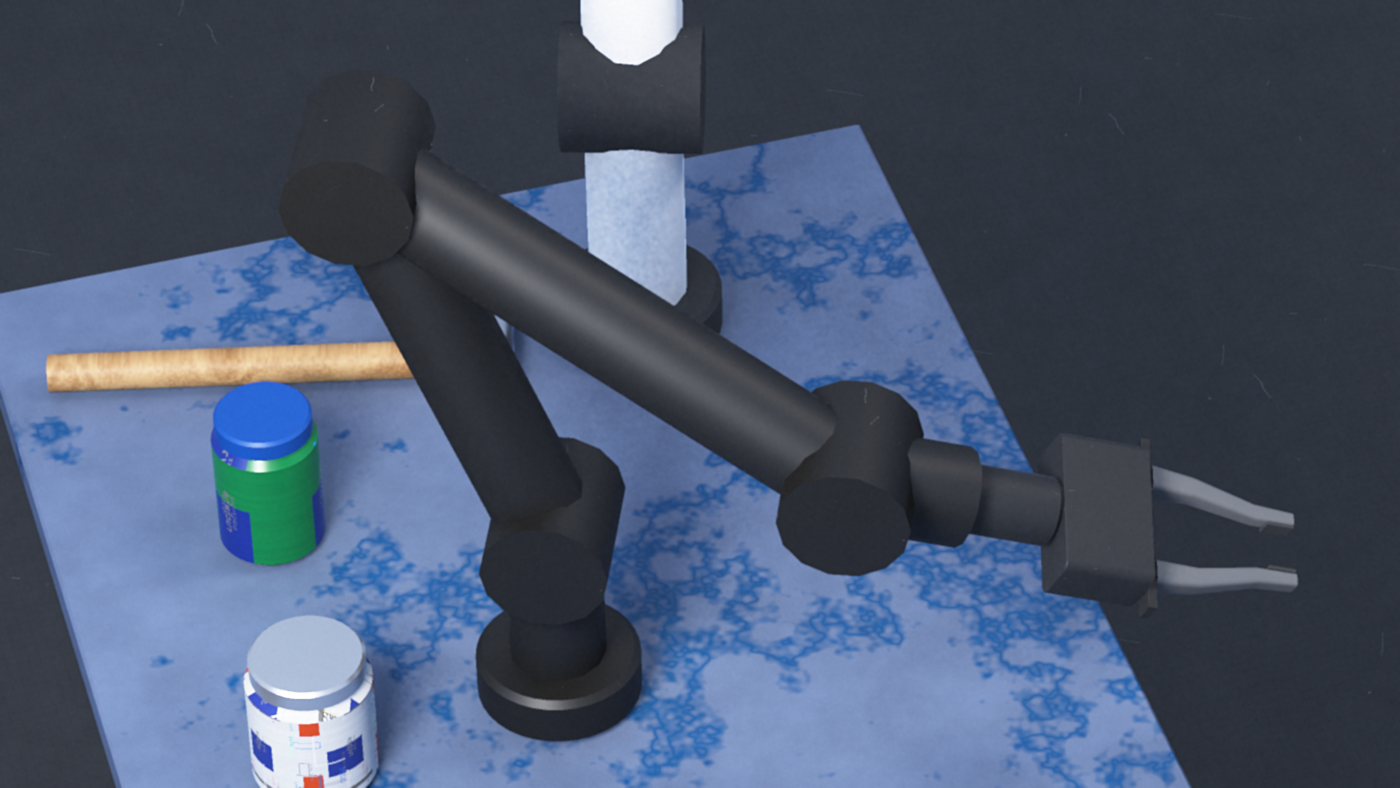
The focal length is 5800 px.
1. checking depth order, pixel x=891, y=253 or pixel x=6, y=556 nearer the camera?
pixel x=891, y=253
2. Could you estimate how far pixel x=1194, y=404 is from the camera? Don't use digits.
four hundred eighty-two centimetres
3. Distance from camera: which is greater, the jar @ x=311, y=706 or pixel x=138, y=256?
pixel x=138, y=256
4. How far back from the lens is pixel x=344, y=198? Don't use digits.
three hundred twenty-eight centimetres
